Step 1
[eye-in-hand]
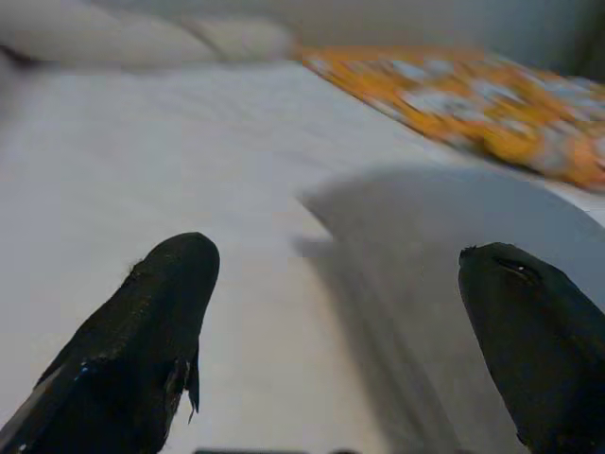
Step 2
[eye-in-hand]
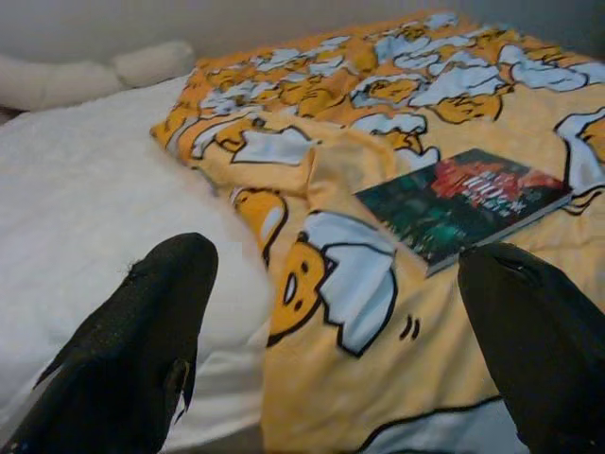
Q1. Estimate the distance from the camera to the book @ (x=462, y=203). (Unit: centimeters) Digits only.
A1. 43.0

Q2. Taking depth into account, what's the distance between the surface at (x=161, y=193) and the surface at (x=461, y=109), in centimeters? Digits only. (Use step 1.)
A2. 71.4

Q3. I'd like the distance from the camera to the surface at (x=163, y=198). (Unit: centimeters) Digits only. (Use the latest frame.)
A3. 63.0

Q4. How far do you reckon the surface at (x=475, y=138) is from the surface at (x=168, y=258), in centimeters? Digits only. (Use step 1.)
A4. 74.5

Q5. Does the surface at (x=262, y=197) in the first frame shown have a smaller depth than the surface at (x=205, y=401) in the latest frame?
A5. nope

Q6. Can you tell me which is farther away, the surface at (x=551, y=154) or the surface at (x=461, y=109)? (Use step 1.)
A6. surface at (x=461, y=109)

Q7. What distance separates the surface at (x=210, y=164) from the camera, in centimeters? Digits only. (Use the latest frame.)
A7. 56.6

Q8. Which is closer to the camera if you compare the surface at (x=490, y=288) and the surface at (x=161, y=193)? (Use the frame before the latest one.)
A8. surface at (x=490, y=288)

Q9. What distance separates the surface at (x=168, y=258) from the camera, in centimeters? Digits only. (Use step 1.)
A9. 8.3

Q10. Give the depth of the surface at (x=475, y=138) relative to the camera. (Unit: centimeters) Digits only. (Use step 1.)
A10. 71.7

